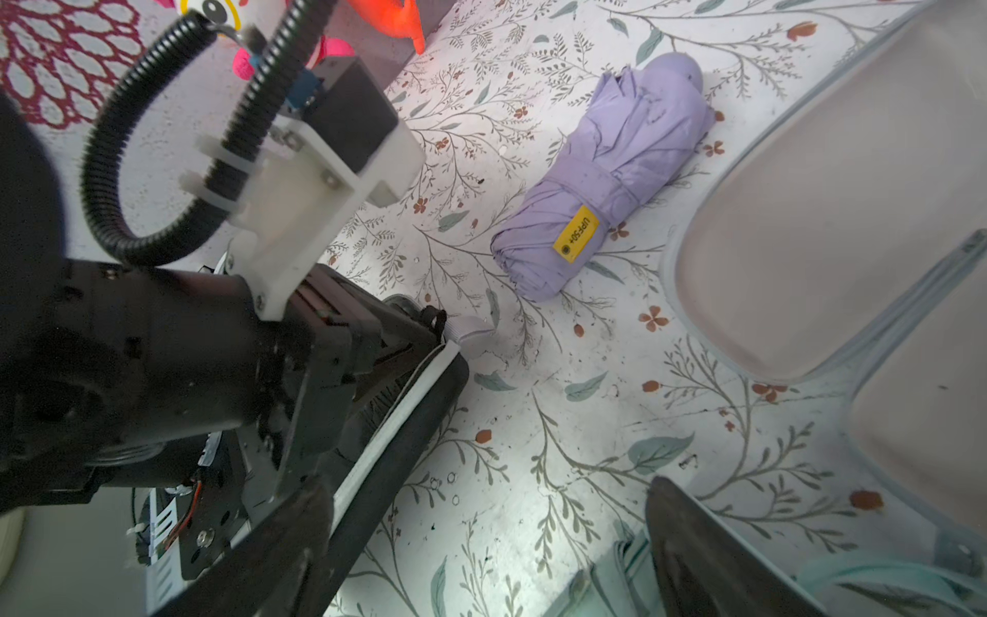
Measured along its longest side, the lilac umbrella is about 7 in.
